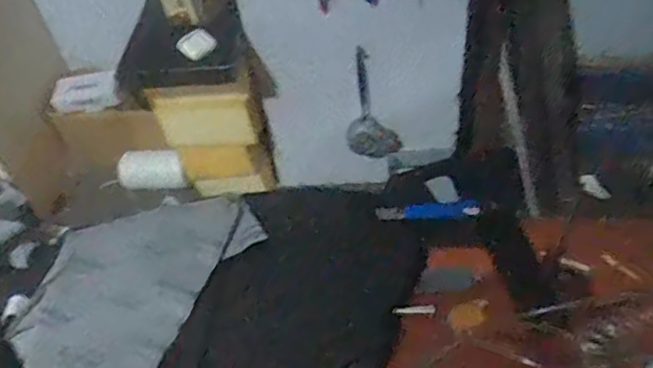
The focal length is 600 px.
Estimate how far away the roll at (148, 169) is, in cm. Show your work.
Opposite edges: (116, 171), (182, 169)
Physical span parallel to the image plane ≈ 12.0 cm
Span in the image = sqrt((182 - 116)^2 + (171 - 169)^2) = 66 px
Depth = focal length * physical span / span in the image = 600 * 12.0 / 66 = 109.1 cm
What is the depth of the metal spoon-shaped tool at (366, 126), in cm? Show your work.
Opposite edges: (356, 46), (397, 152)
Physical span parallel to the image plane ≈ 17.9 cm
Span in the image = sqrt((397 - 356)^2 + (152 - 46)^2) = 114 px
Depth = focal length * physical span / span in the image = 600 * 17.9 / 114 = 94.2 cm
